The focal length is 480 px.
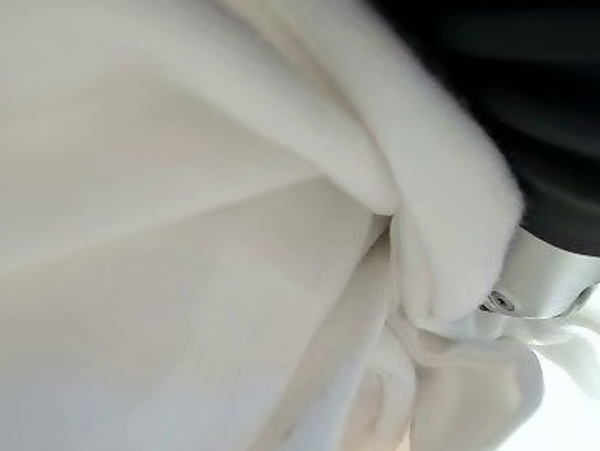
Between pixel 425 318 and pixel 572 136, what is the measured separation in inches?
1.52

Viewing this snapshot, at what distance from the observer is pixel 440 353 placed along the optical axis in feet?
0.32

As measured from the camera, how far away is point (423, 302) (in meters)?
0.09

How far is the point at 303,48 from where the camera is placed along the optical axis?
77mm

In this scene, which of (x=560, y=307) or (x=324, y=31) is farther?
(x=560, y=307)

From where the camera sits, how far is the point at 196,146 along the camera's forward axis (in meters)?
0.09

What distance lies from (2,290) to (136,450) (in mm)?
40

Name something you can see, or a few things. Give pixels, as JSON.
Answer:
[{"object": "cloth", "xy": [90, 235]}]

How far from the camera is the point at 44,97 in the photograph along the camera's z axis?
0.334 ft

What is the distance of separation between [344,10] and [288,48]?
0.061 feet

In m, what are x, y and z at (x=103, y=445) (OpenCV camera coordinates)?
(-0.037, 0.042, 0.090)

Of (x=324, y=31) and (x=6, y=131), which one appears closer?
(x=324, y=31)

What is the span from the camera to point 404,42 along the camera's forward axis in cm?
6.6

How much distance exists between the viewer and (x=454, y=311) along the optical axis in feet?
0.30

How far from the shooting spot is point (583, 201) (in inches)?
3.60

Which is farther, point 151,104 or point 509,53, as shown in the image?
point 151,104

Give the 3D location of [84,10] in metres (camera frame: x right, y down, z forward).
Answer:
(-0.034, -0.034, 0.078)
